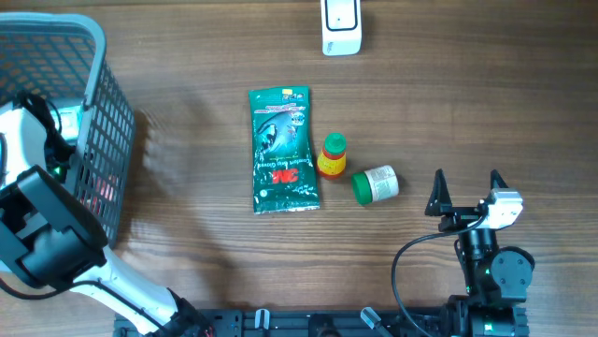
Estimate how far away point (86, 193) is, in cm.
76.8
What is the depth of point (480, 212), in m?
0.68
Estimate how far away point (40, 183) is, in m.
0.47
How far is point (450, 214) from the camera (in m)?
0.68
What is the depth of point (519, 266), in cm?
58.4
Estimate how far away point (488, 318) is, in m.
0.63
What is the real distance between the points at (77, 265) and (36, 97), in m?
0.38
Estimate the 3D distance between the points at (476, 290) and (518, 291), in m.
0.09
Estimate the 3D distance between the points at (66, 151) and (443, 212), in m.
0.64
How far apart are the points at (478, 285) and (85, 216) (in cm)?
56.3
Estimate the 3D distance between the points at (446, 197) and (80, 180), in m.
0.64
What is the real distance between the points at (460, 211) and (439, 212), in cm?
3.3
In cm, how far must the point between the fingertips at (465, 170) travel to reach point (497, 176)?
5.2
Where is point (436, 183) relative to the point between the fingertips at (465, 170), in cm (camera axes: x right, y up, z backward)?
-5.2, -2.2, 0.7
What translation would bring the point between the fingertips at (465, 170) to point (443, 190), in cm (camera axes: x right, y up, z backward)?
-5.3, -3.2, 4.2
